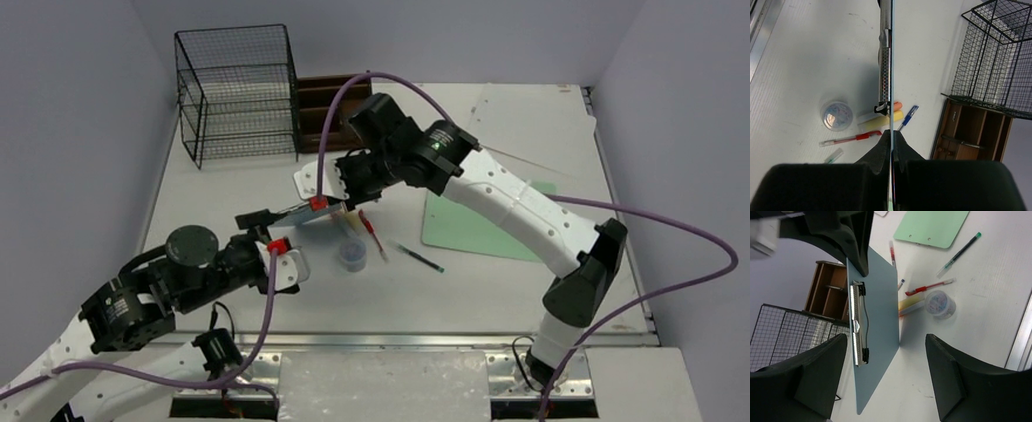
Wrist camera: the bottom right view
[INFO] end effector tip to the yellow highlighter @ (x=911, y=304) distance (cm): 34.7
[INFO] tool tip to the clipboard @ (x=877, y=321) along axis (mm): 83
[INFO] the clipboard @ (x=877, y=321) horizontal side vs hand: left
